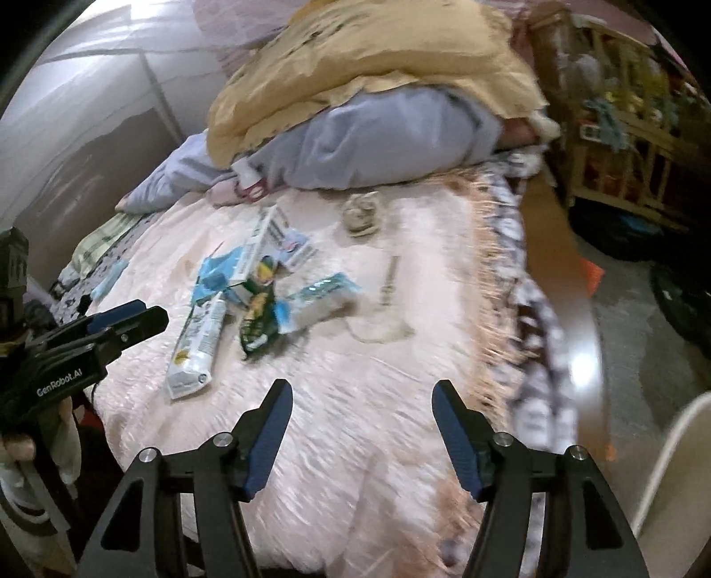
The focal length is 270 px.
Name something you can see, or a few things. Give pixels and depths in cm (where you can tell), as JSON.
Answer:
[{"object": "white pouch", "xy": [196, 347], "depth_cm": 25.1}, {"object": "wooden crib", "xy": [622, 102]}]

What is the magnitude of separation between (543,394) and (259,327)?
0.242 m

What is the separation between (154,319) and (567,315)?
1.038 feet

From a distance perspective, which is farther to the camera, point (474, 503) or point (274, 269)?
point (274, 269)

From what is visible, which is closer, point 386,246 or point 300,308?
point 300,308

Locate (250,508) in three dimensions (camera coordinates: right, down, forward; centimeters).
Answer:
(-7.7, 13.8, 14.9)

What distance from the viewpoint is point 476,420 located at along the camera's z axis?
83 millimetres

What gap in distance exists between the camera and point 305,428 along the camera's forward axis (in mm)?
177

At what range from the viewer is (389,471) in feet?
0.483

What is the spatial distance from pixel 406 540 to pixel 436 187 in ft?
1.171

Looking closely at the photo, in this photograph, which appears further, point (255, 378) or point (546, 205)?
point (546, 205)

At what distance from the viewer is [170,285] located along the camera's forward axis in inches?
16.02

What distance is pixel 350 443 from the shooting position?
163mm

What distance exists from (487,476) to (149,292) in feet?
2.020

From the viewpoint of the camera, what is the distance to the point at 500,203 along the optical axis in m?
0.253

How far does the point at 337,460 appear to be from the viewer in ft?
0.517

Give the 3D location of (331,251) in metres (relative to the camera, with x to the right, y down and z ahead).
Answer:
(-0.031, -0.075, 0.318)

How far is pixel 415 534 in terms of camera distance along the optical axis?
0.386 feet
